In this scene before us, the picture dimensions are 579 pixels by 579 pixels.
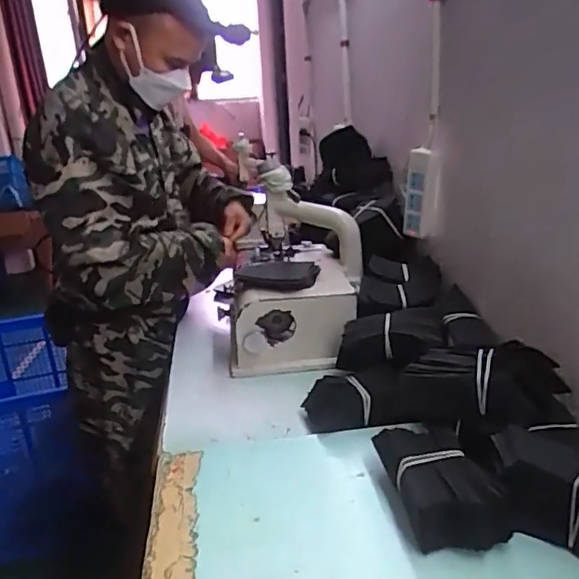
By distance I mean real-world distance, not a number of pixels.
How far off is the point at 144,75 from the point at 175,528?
806 millimetres

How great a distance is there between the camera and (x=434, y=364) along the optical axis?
73.6cm

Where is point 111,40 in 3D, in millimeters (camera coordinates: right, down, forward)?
(-327, -457, 1004)

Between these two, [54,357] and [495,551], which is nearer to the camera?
[495,551]

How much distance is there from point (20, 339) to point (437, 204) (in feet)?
5.277

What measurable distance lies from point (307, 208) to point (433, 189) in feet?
0.844

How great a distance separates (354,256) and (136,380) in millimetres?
524

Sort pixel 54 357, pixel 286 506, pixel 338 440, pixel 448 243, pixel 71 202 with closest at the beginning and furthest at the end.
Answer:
pixel 286 506 < pixel 338 440 < pixel 71 202 < pixel 448 243 < pixel 54 357

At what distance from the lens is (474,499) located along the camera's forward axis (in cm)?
57.0

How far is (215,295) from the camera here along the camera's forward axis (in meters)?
1.447

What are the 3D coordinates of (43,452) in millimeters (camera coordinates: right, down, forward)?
(-693, 460, 1542)

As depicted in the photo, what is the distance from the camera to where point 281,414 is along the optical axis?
886mm

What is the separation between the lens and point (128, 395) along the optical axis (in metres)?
1.142

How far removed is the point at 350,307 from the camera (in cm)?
100.3

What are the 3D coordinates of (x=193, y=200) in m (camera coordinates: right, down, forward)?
(-0.251, -0.235, 1.436)

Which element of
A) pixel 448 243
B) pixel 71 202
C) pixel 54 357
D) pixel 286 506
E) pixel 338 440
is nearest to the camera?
pixel 286 506

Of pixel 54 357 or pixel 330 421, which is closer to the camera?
pixel 330 421

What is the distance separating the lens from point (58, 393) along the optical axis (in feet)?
4.904

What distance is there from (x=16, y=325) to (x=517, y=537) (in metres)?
1.936

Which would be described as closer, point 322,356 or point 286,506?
point 286,506

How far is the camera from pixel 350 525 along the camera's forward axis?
631mm

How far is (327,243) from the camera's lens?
1.277m

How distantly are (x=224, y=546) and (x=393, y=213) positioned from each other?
78.1 centimetres
